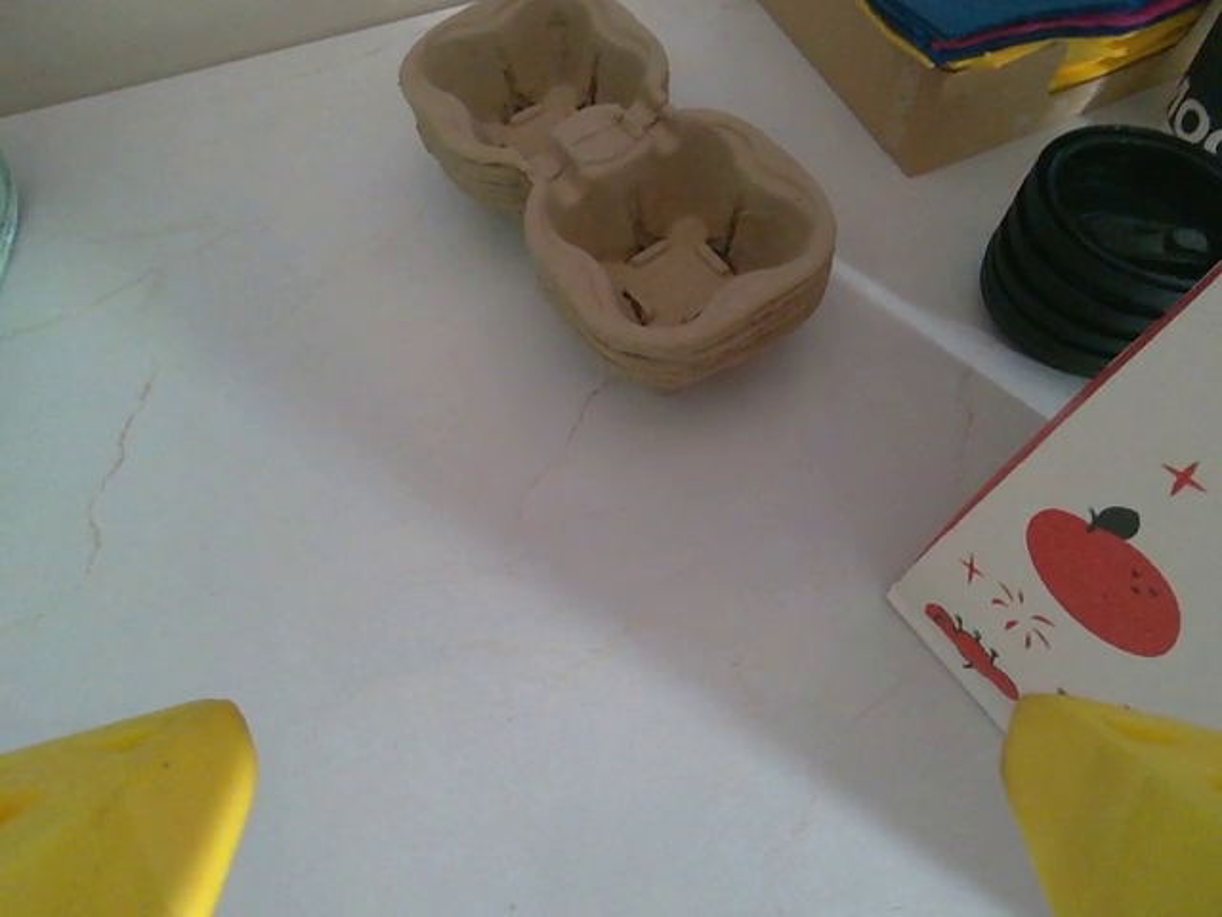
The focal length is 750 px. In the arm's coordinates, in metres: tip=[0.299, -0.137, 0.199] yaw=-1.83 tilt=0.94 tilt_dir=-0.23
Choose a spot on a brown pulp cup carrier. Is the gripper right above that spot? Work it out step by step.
Brown pulp cup carrier: at (680, 239)
Spot straight below the gripper: (649, 814)
Gap right in the picture ≈ 0.021 m
Gap up in the picture ≈ 0.224 m
Picture right, in the arm's axes = (cos(yaw), sin(yaw)) = (cos(-1.83), sin(-1.83)) = (-0.256, -0.967)
Picture up, in the arm's axes = (-sin(yaw), cos(yaw)) = (0.967, -0.256)
Move = gap right × picture right + gap up × picture up = 0.021 × (-0.256, -0.967) + 0.224 × (0.967, -0.256) = (0.211, -0.078) m
Target = tip + move = (0.299, -0.137) + (0.211, -0.078) = (0.510, -0.215) m
Length of the move = √(0.211² + (-0.078)²) = 0.225 m
Lined up (within 0.02 m)? 0.225 ≥ 0.02, so no
